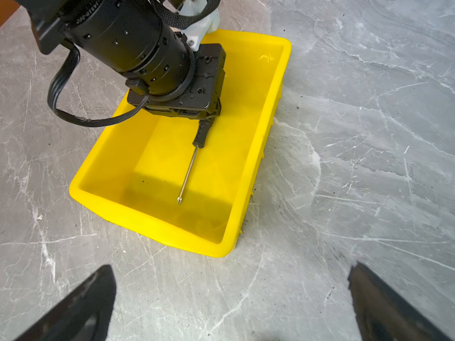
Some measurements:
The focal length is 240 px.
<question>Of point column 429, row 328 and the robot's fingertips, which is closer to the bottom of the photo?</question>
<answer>point column 429, row 328</answer>
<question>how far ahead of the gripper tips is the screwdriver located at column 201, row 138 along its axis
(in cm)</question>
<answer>22.3 centimeters</answer>
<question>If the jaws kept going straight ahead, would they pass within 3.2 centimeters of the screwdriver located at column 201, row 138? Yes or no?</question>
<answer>no</answer>
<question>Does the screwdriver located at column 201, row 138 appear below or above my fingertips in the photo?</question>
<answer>above</answer>
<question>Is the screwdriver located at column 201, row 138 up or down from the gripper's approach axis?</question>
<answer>down</answer>
